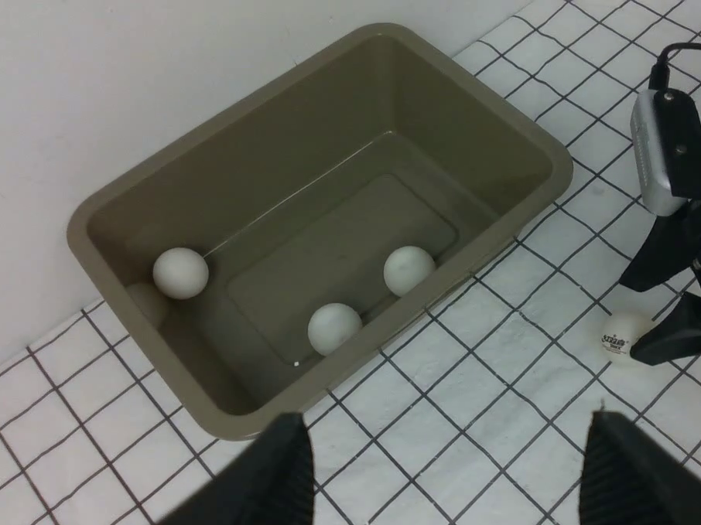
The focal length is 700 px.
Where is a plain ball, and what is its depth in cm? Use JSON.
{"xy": [181, 273], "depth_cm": 53.6}
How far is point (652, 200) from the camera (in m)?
0.37
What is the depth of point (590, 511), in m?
0.11
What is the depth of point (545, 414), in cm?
48.8
